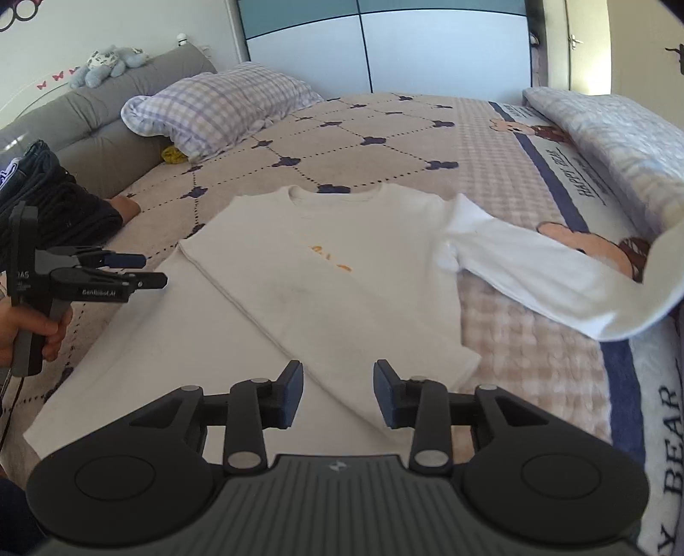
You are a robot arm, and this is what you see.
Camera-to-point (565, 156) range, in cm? 48.9 cm
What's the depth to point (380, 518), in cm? 4.2 cm
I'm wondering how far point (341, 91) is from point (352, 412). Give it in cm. 179.6 cm
